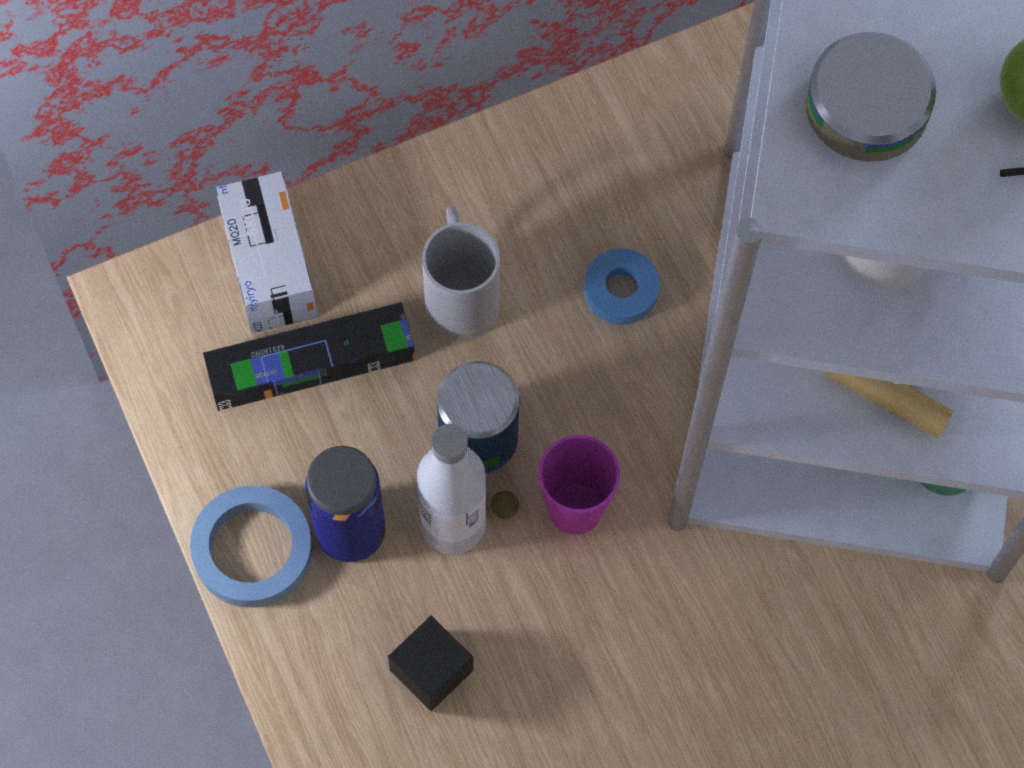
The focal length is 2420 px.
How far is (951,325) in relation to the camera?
183.3 cm

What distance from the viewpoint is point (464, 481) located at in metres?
2.073

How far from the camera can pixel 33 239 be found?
10.298ft

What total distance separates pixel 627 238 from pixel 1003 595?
1.615 ft

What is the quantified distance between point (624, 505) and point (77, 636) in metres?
0.972

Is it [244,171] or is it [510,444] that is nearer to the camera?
[510,444]

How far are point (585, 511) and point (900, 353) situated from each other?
0.408 m

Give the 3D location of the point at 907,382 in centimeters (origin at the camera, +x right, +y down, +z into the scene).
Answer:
(30.0, -0.1, 183.1)

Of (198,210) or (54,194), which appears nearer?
(54,194)

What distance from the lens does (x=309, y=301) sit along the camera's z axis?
2265mm

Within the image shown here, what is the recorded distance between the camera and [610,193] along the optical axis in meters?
2.356

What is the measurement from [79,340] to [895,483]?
1255mm

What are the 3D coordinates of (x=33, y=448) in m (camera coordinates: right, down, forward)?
(-0.602, 0.081, 3.037)

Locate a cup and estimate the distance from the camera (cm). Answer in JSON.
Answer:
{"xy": [578, 482], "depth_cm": 224.2}

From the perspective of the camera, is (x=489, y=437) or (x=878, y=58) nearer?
(x=878, y=58)

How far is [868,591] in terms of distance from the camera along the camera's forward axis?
2.216 m

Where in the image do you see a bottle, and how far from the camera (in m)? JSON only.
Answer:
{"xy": [451, 492], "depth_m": 2.078}

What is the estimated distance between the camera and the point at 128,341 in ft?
7.533

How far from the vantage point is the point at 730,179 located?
7.689 feet
